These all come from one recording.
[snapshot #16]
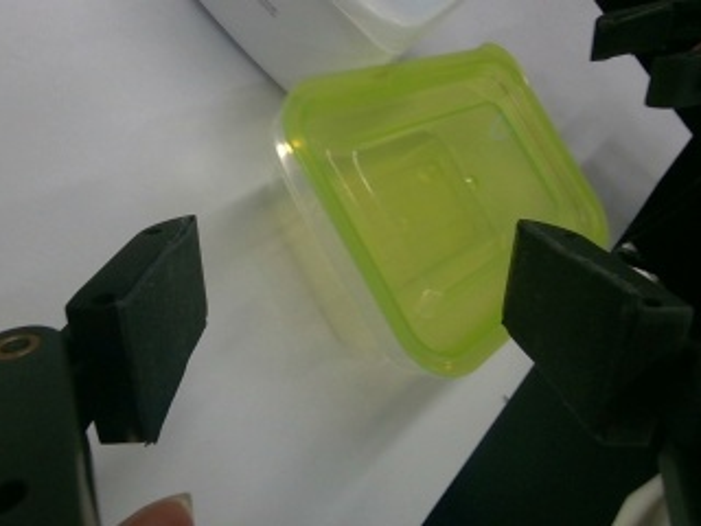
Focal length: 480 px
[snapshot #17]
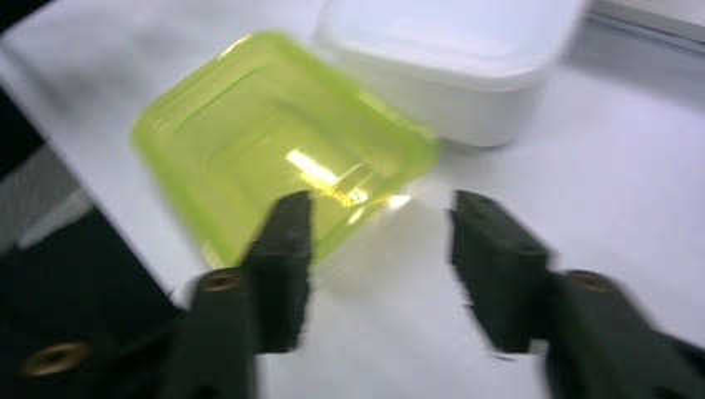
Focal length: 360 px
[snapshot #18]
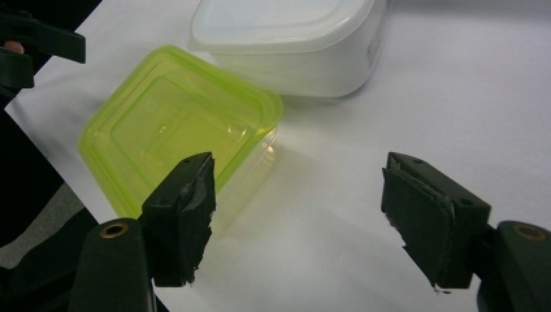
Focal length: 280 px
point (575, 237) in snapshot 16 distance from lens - 0.101 metres.
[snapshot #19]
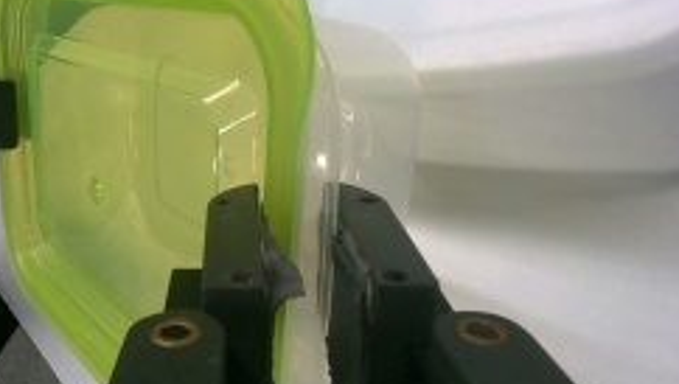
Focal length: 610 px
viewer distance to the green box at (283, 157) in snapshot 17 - 0.241 metres.
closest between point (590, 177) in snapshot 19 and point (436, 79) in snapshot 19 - Point (436, 79) in snapshot 19.
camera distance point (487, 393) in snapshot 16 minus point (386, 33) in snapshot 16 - 0.052 metres.
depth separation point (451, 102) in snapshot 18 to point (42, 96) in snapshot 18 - 0.227 metres.
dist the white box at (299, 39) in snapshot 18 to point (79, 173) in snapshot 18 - 0.268 metres.
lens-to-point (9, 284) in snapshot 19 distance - 0.354 metres.
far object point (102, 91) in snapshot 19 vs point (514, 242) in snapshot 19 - Point (514, 242) in snapshot 19.
